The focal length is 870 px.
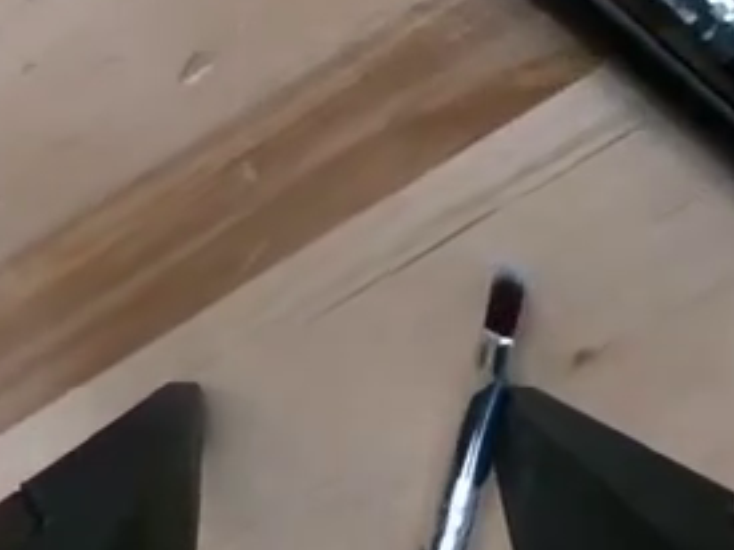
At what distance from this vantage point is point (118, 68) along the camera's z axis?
9.3 cm

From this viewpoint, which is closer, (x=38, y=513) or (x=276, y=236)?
(x=38, y=513)

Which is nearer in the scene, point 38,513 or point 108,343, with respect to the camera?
point 38,513

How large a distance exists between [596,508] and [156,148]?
0.059 meters

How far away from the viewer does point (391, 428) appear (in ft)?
0.359

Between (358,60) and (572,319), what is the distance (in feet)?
0.132

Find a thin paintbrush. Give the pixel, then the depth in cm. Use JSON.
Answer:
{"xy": [455, 508], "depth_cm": 11.1}

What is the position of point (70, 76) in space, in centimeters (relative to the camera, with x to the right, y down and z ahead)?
(-3.3, -2.2, 9.3)

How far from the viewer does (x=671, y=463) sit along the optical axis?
0.083m

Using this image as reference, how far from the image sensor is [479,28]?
9.6 centimetres

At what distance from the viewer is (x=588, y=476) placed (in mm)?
81

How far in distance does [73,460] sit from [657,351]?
0.232 feet

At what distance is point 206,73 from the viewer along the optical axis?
0.094 m

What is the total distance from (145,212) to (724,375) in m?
0.074

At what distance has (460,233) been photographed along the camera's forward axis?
0.103 meters

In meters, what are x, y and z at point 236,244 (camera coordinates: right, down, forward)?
(-0.016, -0.004, 0.100)

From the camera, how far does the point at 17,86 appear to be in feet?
0.302
